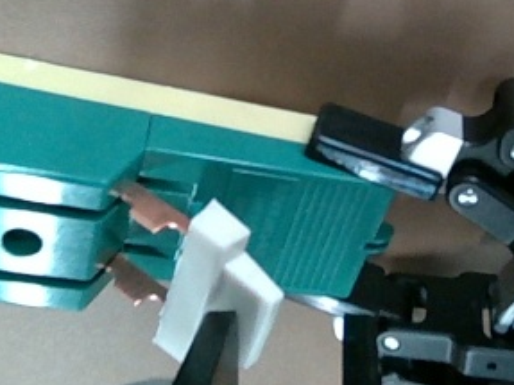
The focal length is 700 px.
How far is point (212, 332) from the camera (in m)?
0.148
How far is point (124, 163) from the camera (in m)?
0.161
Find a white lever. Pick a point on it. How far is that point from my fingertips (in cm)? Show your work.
Where the fingertips would meet: at (295, 357), depth ≈ 16.4 cm
White lever: at (208, 276), depth ≈ 15.5 cm
Ahead = object depth - fingertip depth = 15.5 - 16.4 = -0.9 cm
Right of the fingertips ≈ -1.9 cm
Down from the fingertips ≈ -2.1 cm
Straight-line distance = √(ahead² + right² + down²) = √((-0.9)² + (-1.9)² + (-2.1)²) = 3.0 cm
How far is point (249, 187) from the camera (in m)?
0.178
